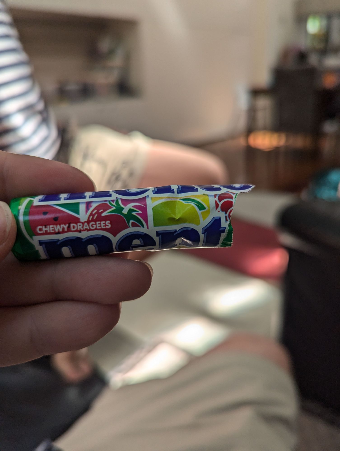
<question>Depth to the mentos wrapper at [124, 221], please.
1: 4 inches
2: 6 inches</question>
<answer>2</answer>
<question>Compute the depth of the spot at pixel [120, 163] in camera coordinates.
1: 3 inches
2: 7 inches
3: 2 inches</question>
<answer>2</answer>
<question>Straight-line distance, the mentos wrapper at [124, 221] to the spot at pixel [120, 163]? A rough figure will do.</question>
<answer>2 inches</answer>
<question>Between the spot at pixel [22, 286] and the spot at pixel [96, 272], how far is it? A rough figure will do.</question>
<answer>1 inch</answer>
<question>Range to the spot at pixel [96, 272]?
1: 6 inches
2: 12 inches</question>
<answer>1</answer>
